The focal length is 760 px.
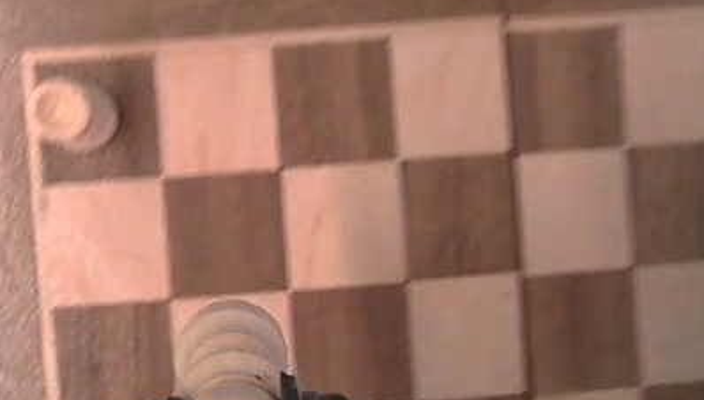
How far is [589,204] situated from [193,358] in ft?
0.422

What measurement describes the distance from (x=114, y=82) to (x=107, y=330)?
0.204 ft

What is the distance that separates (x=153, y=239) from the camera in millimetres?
186

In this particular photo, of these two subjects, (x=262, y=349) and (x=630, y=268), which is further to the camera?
(x=630, y=268)

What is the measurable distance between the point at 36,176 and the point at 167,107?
3.7 cm

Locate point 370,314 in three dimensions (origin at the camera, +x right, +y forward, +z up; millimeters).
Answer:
(4, 196, -29)

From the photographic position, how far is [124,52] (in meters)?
0.182

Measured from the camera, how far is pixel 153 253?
0.186m

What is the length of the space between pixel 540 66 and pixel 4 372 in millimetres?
156

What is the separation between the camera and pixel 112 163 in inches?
7.21

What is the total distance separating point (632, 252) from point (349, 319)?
74 millimetres

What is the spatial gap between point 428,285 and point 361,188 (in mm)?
30

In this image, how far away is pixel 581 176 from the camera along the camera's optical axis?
0.667 feet

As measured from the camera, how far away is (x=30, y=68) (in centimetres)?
17.9

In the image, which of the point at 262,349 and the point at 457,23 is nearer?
the point at 262,349

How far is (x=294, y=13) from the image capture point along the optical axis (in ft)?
0.620

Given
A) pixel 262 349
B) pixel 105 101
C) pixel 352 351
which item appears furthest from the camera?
pixel 352 351

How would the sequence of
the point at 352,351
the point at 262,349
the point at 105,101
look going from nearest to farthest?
the point at 262,349 < the point at 105,101 < the point at 352,351

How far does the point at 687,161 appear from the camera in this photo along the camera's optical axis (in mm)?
208

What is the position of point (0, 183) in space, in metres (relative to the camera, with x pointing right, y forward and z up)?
(-0.088, 0.179, 0.004)

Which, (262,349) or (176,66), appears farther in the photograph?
(176,66)

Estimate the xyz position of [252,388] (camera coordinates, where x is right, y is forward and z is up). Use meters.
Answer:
(-0.012, 0.092, -0.023)

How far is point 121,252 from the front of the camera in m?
0.185
